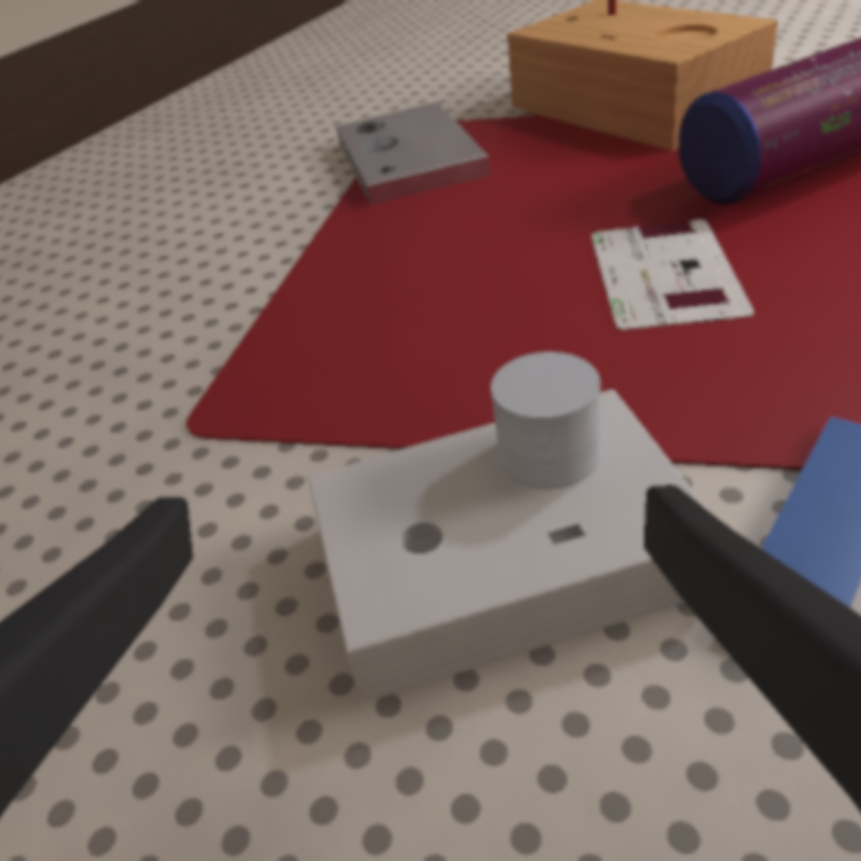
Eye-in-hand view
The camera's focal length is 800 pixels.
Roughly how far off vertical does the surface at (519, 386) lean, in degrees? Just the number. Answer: 90
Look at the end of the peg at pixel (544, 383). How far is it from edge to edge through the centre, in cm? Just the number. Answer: 3.0
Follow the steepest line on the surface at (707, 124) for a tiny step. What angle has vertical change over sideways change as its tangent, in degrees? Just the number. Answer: 90
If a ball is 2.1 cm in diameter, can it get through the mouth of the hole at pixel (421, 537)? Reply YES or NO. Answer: NO
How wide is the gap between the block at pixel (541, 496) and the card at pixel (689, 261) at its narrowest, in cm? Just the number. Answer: 6.9
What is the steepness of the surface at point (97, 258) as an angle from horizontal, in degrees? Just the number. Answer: 0
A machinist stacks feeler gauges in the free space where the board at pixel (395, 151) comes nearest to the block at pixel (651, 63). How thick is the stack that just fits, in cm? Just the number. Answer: 4.9
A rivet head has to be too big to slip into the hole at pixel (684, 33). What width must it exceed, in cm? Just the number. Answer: 3.5
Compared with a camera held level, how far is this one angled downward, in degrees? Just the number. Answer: 39
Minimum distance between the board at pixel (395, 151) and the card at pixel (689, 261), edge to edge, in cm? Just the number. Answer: 10.1
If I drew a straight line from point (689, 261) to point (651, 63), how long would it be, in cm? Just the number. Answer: 14.8
